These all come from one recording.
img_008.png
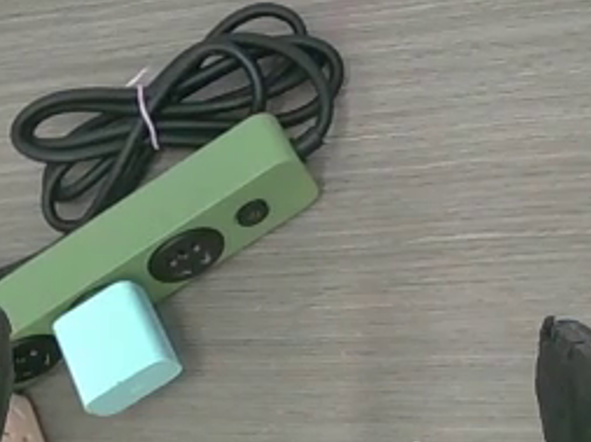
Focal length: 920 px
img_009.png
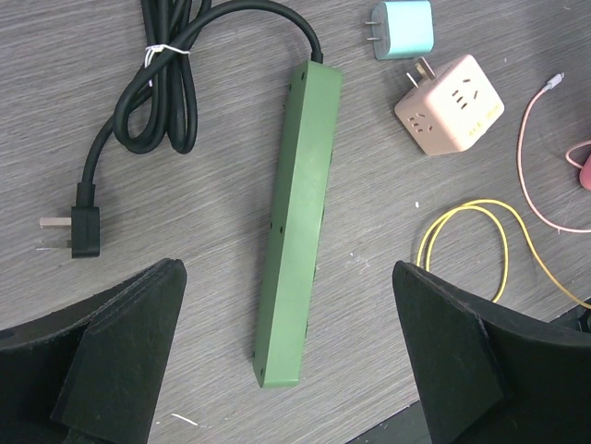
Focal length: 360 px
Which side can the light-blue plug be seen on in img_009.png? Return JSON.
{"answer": "right"}
